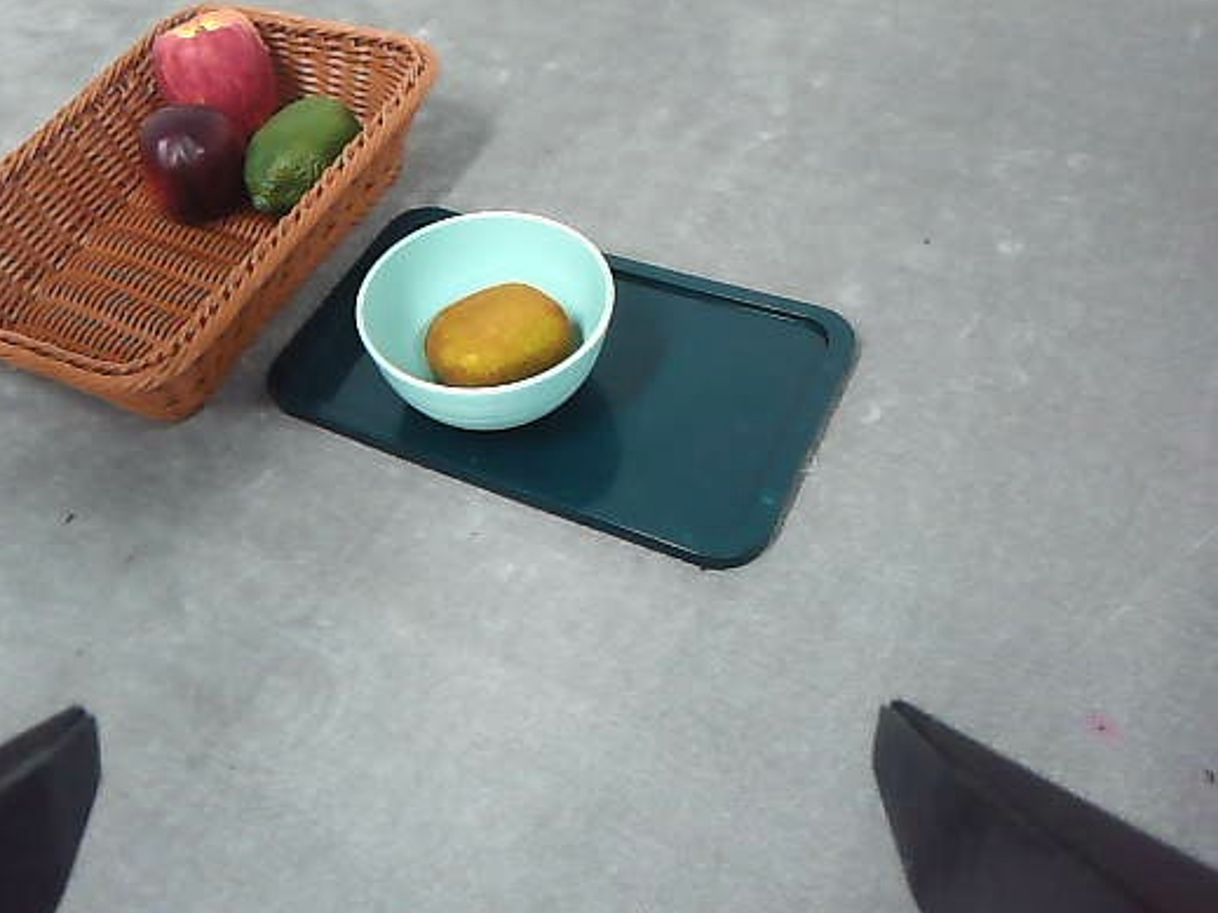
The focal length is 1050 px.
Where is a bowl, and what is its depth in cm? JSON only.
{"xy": [458, 254], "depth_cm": 52.7}
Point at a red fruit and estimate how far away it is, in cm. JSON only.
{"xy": [214, 59], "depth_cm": 60.3}
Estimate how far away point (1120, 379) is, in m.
0.494
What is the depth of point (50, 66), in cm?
76.0
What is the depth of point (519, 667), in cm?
43.7
